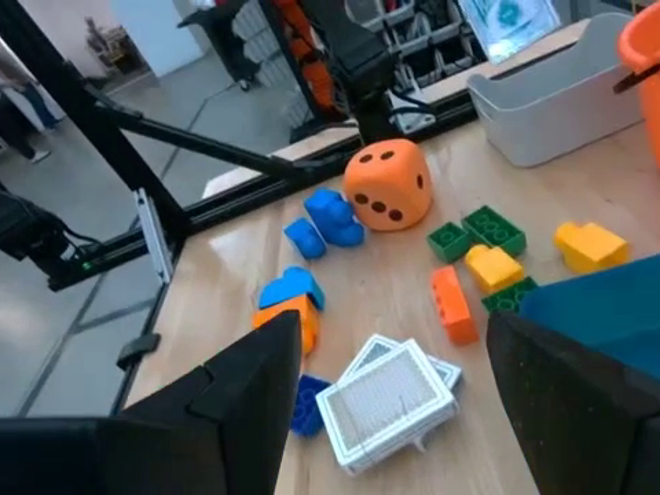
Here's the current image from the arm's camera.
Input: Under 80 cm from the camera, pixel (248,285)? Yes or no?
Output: yes
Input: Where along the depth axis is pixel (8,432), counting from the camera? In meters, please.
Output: 0.035 m
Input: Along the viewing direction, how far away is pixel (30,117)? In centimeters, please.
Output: 532.5 cm
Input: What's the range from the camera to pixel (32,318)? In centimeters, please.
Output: 275.7 cm
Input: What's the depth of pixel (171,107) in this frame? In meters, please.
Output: 4.768 m
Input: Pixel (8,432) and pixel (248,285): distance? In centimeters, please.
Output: 54.3 cm
